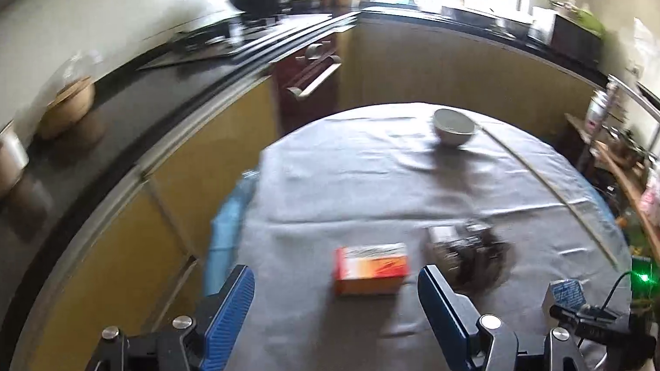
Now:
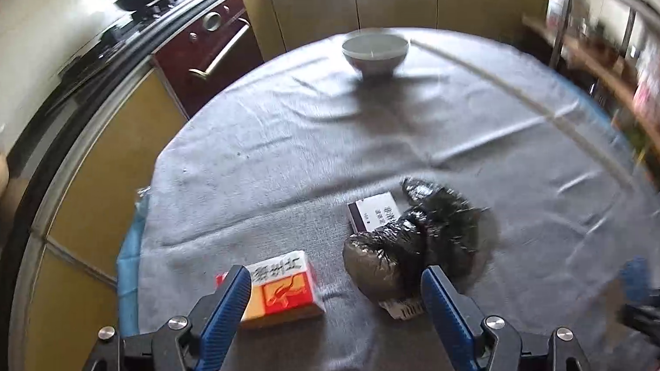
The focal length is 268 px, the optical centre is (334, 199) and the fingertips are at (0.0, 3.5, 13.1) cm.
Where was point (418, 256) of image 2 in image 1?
[472, 261]
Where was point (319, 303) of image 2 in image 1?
[400, 284]
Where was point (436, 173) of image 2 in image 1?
[481, 223]
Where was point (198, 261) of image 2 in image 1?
[303, 240]
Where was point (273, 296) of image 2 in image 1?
[383, 267]
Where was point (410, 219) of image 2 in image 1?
[468, 241]
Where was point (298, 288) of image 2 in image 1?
[400, 265]
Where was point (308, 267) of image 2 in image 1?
[406, 255]
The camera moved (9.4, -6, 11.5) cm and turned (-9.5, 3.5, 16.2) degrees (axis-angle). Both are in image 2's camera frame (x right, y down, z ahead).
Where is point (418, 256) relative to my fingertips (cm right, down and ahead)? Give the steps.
In image 1: (472, 261)
Lens distortion: large, but it mostly cancels out here
Corrected for the turn = (472, 261) rotated by (9.5, -3.5, -16.2) degrees = (456, 178)
Shift in y = 178 - 256 = -78 px
Pixels from centre = 178 - 199 = -21 px
Depth = (focal length * move down - pixels from centre * move ahead) / shift = (268 * (-6) - (-21) * 11.5) / (-78) = (-1608 - (-241.5)) / (-78) = -1366.5 / (-78) = 17.5 cm
Right of the camera ~ 5.8 cm
Down from the camera ~ 4.0 cm
From the fingertips = (right, down, depth) - fingertips = (5.8, 4.0, 17.5) - (0.0, 3.5, 13.1) = (5.8, 0.5, 4.4) cm
Would the fingertips close on that exact spot? no
